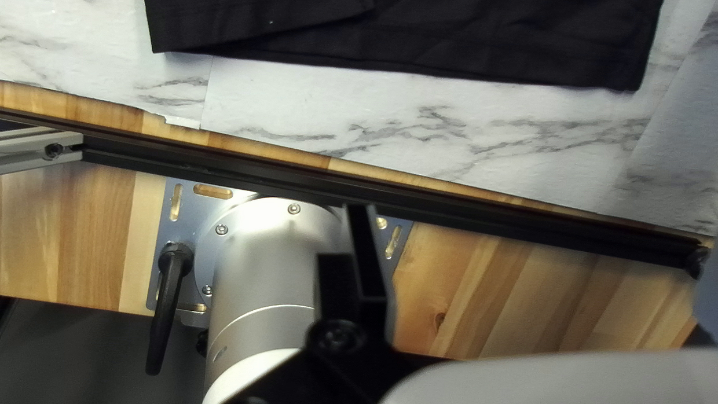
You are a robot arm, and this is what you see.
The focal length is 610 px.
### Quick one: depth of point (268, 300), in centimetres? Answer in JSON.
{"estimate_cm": 34.6}

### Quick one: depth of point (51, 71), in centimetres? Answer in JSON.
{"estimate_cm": 37.2}

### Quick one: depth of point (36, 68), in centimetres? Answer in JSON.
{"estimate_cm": 36.9}

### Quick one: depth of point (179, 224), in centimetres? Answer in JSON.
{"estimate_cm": 44.1}

